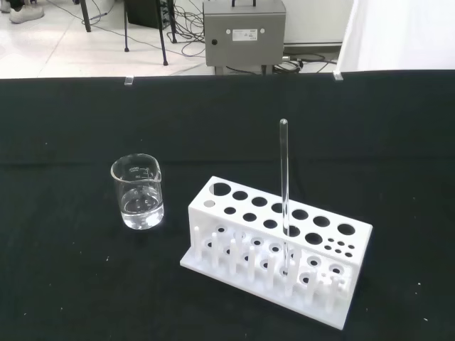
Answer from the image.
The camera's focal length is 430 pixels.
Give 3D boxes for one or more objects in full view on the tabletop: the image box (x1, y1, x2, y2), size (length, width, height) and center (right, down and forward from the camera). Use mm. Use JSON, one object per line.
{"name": "white test tube rack", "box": [181, 177, 373, 330], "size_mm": [227, 111, 92], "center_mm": [60, 101, 578]}
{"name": "glass beaker", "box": [111, 153, 164, 229], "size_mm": [69, 66, 98], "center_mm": [-132, 35, 656]}

